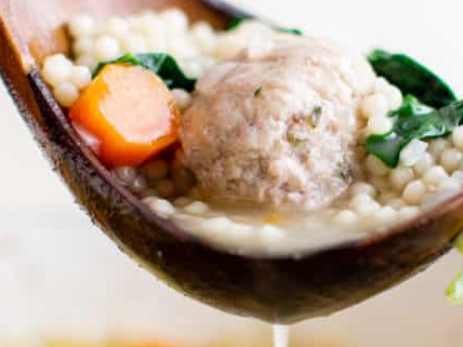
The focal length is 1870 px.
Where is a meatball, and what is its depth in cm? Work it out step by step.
Location: (278, 123)
Opposite edges: (194, 172), (371, 70)
Size in the image = √((371 − 194)² + (172 − 70)²) = 204 px
Physical size ≈ 3.5 cm
Distance from the camera = focal length × physical size ÷ size in the image = 1870 × 3.5 ÷ 204 = 32.1 cm
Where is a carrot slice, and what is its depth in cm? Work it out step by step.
Location: (128, 115)
Opposite edges: (88, 85), (170, 145)
Size in the image = √((170 − 88)² + (145 − 85)²) = 102 px
Physical size ≈ 1.8 cm
Distance from the camera = focal length × physical size ÷ size in the image = 1870 × 1.8 ÷ 102 = 33.0 cm
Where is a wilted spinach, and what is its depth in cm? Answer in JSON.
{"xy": [437, 123], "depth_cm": 32.9}
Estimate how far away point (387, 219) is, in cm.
31.2
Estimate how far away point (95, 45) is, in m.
0.35
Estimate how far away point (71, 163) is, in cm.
32.9
